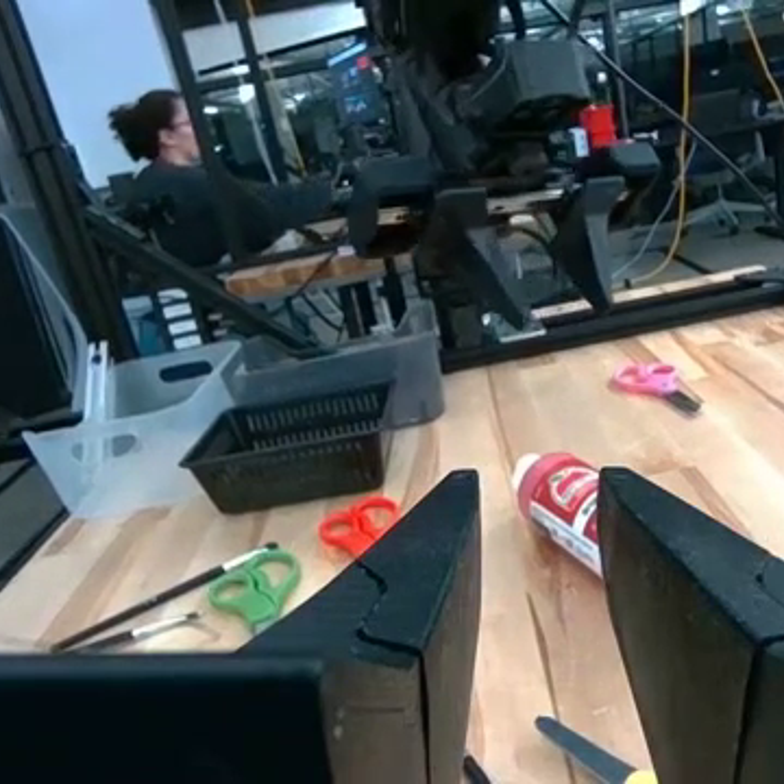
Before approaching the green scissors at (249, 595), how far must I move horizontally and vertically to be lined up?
left: 15.3 centimetres / down: 21.2 centimetres
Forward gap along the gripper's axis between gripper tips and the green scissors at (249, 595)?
25.8 centimetres
